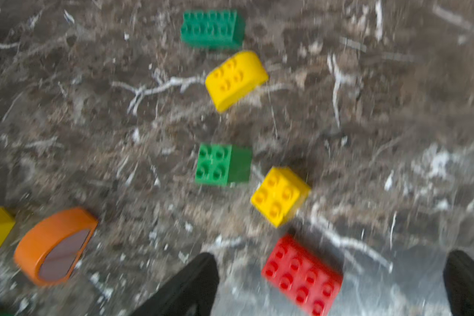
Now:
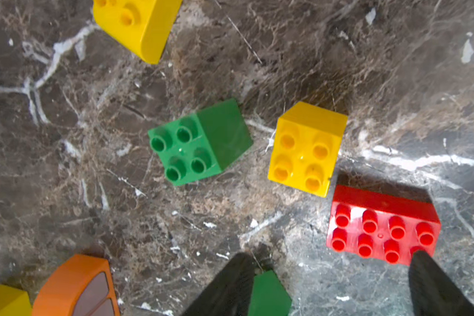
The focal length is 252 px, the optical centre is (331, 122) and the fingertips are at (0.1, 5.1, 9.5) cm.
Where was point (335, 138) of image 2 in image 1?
[296, 191]
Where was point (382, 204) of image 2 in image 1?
[309, 257]
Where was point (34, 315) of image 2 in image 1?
[24, 240]
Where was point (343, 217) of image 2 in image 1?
[280, 253]
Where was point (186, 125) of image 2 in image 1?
[222, 150]
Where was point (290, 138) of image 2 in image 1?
[272, 181]
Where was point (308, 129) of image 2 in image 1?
[284, 180]
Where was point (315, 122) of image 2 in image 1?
[290, 180]
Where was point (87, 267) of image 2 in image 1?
[81, 220]
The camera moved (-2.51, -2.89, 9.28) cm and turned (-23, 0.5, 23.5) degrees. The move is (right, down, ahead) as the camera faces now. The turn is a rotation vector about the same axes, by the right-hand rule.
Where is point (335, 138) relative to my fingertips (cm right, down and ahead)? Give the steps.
In image 1: (296, 191)
Lens distortion: small, but non-square pixels can throw off triangulation
Estimated depth ≈ 11.9 cm
Right of the camera = (x - centre x) · depth / focal length = (335 - 331) · 11.9 / 252 = 0.2 cm
Down from the camera = (y - centre y) · depth / focal length = (138 - 122) · 11.9 / 252 = 0.8 cm
Offset = (right, down, depth) - fingertips = (0.2, 0.8, 11.9) - (0.1, 5.1, 9.5) = (0.1, -4.3, 2.4) cm
Would closing now pinch that exact spot? no
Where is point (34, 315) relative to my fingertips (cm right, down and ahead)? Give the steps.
In image 1: (24, 240)
Lens distortion: small
Corrected for the turn = (24, 240) rotated by (23, -0.5, -23.5) degrees = (113, 226)
Shift in y = 226 - 315 = -89 px
Pixels from centre = 226 - 122 = 104 px
Depth = (focal length · move down - pixels from centre · move ahead) / shift = (252 · (-2.89) - 104 · 9.28) / (-89) = (-728.28 - 965.12) / (-89) = -1693.4 / (-89) = 19.0 cm
Right of the camera ≈ -22.4 cm
Down from the camera ≈ 13.6 cm
Offset = (right, down, depth) - fingertips = (-22.4, 13.6, 19.0) - (0.1, 5.1, 9.5) = (-22.5, 8.5, 9.5) cm
Would closing now pinch that exact spot? no
